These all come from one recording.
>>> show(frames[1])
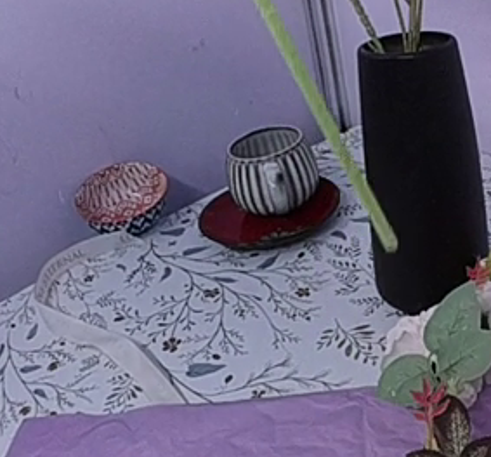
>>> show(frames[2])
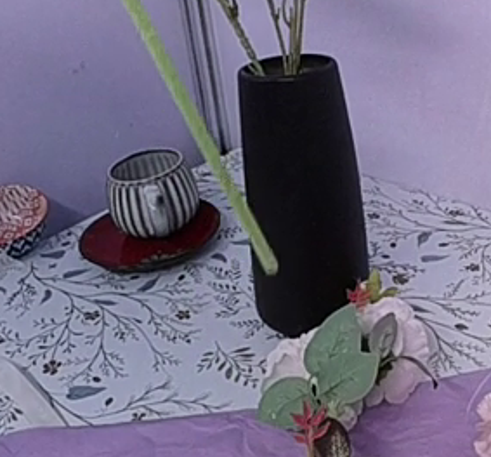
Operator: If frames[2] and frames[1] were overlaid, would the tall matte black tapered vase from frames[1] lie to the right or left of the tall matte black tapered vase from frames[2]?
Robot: right
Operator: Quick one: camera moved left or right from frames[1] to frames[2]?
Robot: right
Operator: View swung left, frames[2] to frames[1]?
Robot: yes
